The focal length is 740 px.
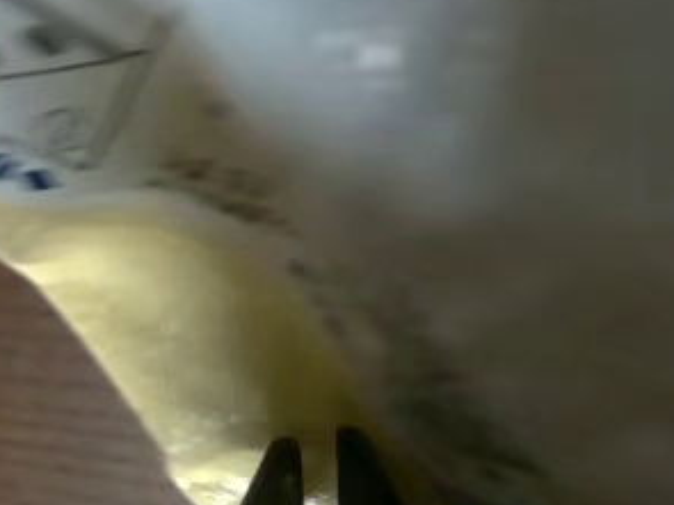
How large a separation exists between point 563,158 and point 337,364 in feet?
0.13

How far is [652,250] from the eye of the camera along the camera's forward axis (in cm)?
9.3

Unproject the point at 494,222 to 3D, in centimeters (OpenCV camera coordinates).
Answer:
(2.0, -0.4, 9.4)

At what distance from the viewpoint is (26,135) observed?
9.6 centimetres

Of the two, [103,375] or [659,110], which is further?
[103,375]

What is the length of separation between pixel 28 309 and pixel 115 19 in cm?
4.5

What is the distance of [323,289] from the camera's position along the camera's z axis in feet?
0.33

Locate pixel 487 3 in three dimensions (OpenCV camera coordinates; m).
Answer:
(0.017, -0.029, 0.087)

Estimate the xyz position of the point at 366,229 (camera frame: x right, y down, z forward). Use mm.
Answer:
(4, -3, 96)

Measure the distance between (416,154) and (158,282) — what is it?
40 mm

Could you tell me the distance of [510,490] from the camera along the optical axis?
0.11 meters

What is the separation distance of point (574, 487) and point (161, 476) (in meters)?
0.06

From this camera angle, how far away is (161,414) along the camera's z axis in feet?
0.36

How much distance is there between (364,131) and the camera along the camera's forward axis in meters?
0.09

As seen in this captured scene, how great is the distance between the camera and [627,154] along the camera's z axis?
9.0 centimetres

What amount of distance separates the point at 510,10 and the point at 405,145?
2.0 cm

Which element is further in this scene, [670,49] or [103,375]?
[103,375]

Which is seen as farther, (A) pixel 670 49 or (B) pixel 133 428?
(B) pixel 133 428

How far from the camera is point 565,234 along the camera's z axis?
0.09m

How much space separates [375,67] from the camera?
90mm
